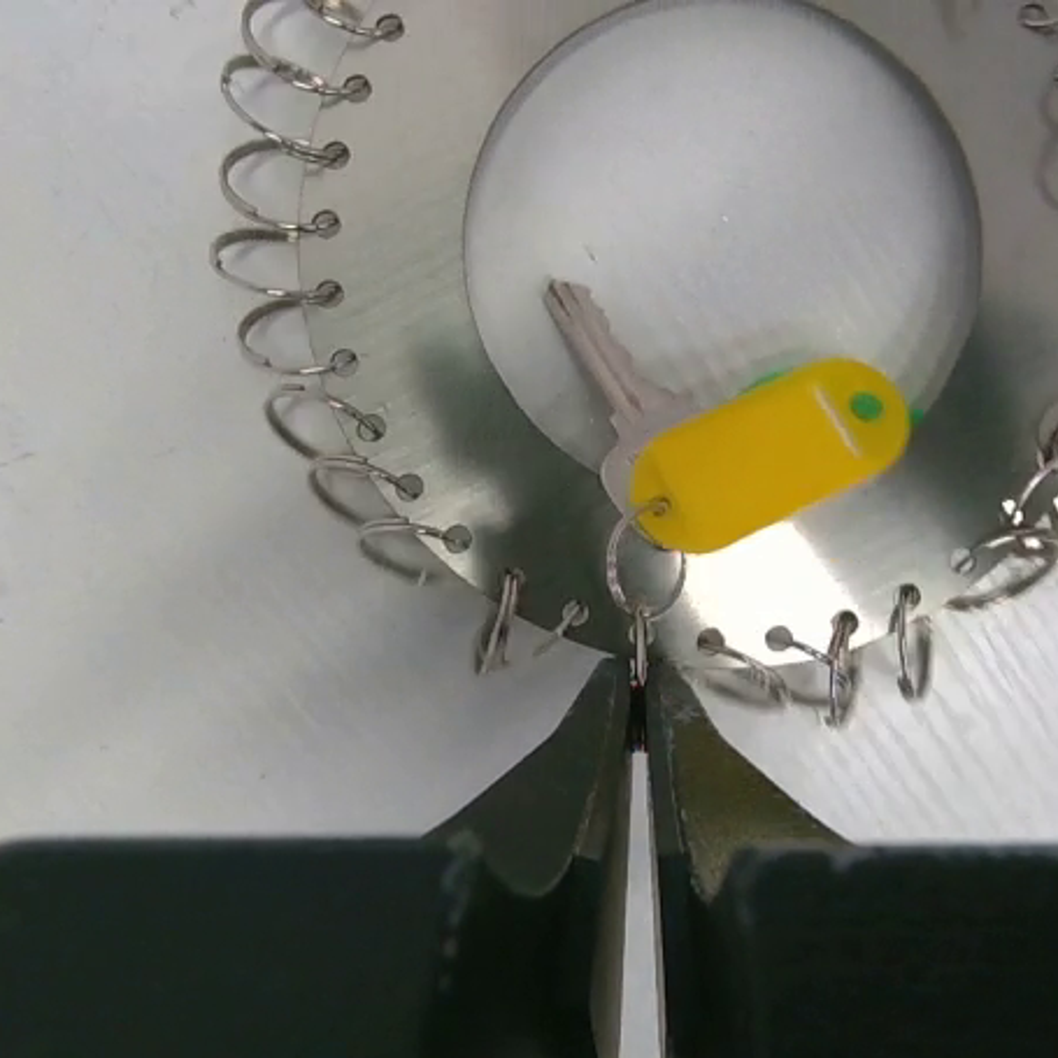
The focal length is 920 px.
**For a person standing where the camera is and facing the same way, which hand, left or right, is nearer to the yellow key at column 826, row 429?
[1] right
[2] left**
1

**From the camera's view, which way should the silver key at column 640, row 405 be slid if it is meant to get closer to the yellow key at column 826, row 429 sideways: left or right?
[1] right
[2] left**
1

